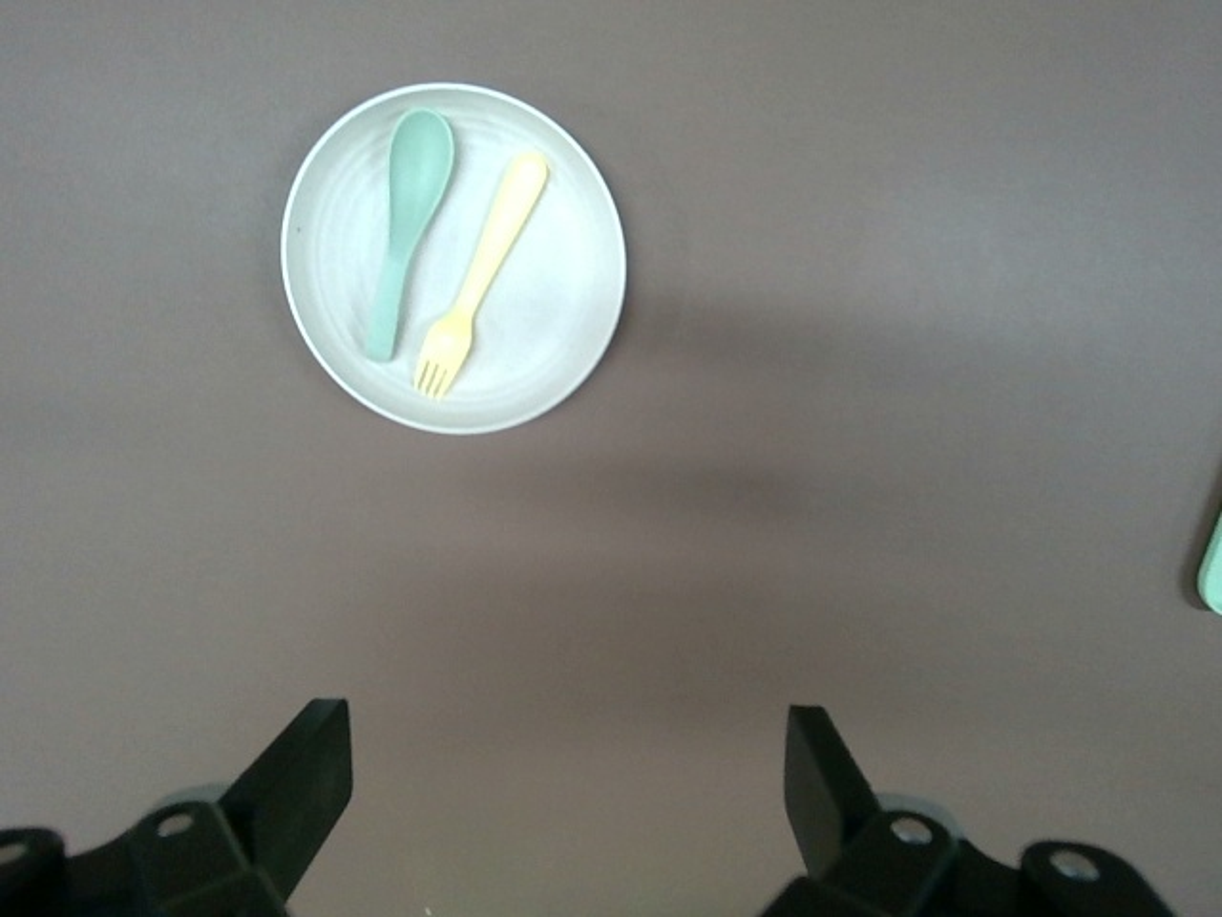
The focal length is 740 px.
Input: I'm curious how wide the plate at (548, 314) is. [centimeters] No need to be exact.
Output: About 20 cm.
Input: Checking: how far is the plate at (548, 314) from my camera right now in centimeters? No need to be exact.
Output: About 47 cm.
